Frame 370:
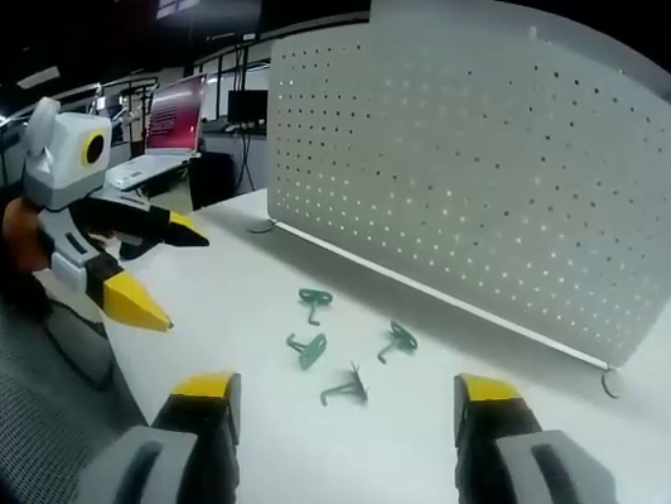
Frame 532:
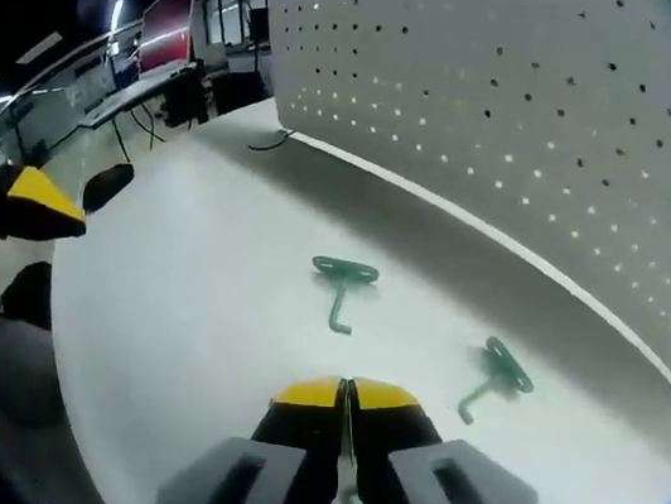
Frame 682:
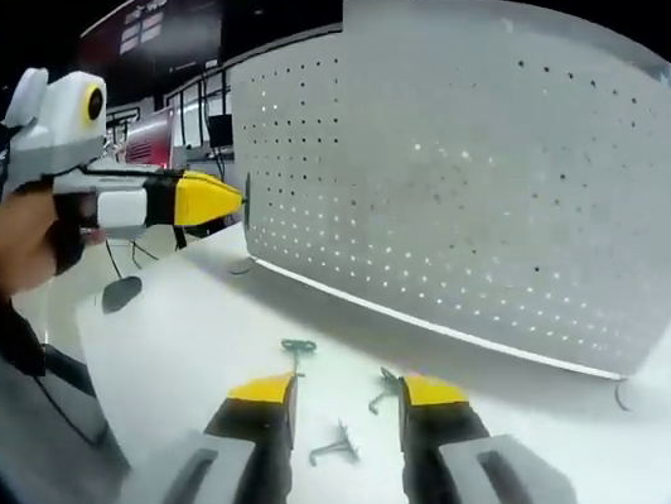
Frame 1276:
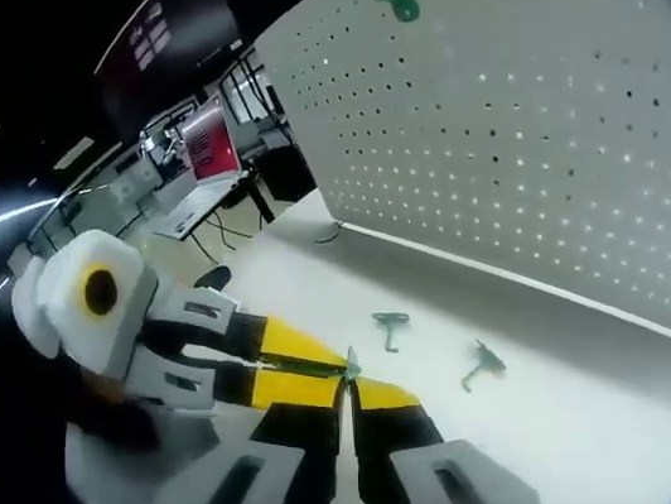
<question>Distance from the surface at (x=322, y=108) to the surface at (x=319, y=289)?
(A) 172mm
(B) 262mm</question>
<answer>(B) 262mm</answer>
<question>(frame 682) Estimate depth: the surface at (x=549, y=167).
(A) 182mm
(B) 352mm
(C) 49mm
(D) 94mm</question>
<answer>(A) 182mm</answer>
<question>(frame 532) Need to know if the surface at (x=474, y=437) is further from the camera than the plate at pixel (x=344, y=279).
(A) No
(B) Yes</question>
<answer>(A) No</answer>
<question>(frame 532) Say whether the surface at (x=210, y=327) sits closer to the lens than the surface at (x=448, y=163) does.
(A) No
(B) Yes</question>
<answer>(B) Yes</answer>
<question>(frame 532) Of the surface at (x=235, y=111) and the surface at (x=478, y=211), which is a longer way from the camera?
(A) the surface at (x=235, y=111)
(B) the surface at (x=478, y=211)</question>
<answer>(A) the surface at (x=235, y=111)</answer>
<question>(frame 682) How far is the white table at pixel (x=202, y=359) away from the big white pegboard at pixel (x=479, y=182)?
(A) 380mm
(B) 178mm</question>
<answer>(A) 380mm</answer>
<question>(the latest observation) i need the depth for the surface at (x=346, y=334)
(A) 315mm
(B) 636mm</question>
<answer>(A) 315mm</answer>
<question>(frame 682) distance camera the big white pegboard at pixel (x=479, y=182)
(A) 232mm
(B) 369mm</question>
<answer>(A) 232mm</answer>
